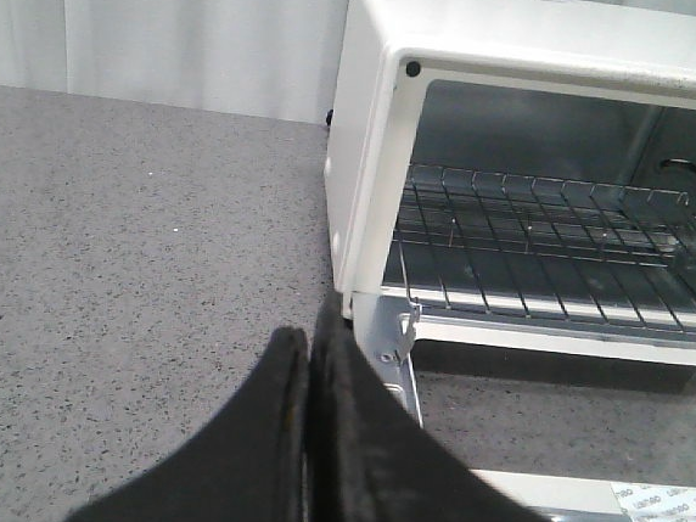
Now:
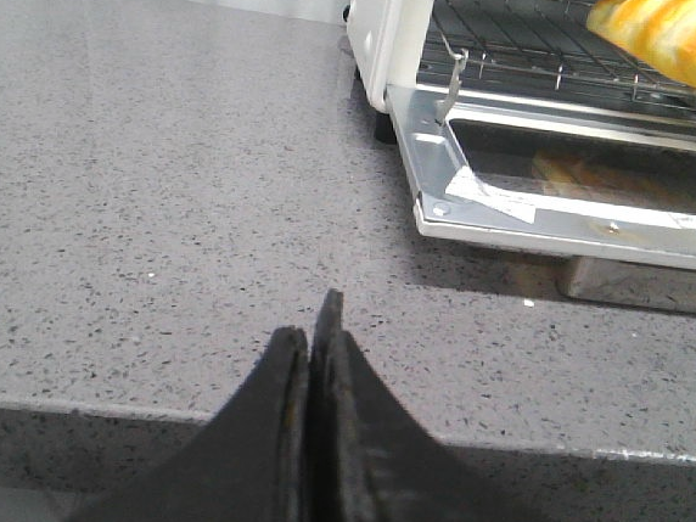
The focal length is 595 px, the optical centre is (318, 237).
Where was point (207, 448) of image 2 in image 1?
on the gripper
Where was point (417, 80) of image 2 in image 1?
[383, 281]
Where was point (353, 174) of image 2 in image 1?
hidden
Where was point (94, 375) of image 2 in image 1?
out of view
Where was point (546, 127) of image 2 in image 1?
[505, 340]
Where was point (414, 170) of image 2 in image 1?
hidden
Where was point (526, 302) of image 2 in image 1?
out of view
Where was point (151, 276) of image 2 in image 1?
out of view
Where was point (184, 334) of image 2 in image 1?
out of view
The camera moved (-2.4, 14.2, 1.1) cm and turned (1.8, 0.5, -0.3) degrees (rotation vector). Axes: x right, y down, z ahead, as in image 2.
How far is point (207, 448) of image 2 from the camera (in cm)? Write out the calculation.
Same point in image 1: it moves with the camera, so can't triangulate
Estimated depth ≈ 7.3 cm
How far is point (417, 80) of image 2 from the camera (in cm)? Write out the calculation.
Same point in image 1: (383, 281)
Lens distortion: small
Without the rotation = (383, 281) rotated by (-1.8, -0.5, 0.3) degrees = (378, 300)
Parallax in y = 300 - 80 = 220 px
Pixels from centre = 300 - 237 = 63 px
Depth = (focal length · move down - pixels from centre · move ahead) / parallax = (595 · 14.2 - 63 · 1.1) / 220 = (8449 - 69.3) / 220 = 8379.7 / 220 = 38.1 cm
